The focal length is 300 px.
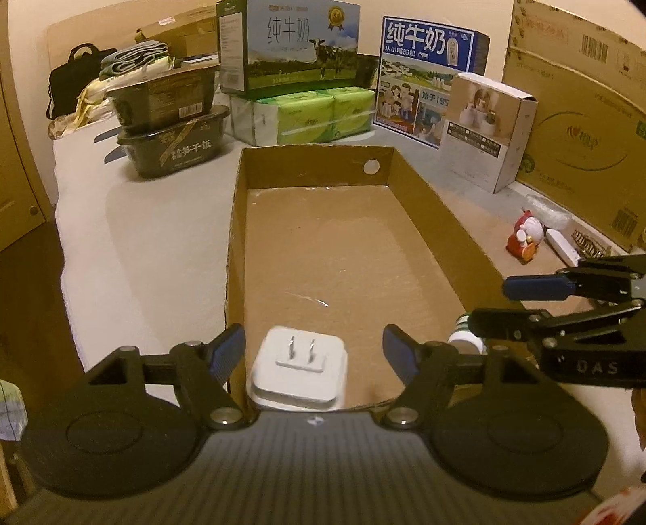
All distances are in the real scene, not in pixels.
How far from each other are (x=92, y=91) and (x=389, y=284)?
3.502ft

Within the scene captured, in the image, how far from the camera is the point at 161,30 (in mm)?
895

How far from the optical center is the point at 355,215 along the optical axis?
371mm

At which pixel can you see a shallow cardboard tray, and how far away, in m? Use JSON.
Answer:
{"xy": [438, 242], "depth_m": 0.309}

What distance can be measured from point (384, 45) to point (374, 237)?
0.494 meters

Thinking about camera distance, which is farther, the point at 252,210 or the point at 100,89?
the point at 100,89

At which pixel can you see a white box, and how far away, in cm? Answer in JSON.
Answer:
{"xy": [488, 129], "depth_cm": 40.7}

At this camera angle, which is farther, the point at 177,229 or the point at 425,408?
the point at 177,229

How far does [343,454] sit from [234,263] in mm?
200

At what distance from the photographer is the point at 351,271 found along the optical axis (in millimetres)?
299

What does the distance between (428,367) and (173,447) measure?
0.237ft

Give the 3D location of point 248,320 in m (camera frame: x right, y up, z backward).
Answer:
(-0.057, -0.054, -0.248)

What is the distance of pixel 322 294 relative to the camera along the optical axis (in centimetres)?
27.5

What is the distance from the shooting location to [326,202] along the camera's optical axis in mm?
391

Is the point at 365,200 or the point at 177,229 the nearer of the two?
the point at 177,229

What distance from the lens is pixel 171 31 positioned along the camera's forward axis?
89.8 centimetres

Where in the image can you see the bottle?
(464, 337)

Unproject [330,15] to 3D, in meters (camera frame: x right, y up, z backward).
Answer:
(0.029, 0.464, -0.447)

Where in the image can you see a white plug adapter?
(298, 371)

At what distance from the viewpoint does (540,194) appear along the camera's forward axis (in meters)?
0.482

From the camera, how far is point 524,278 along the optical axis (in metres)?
0.174
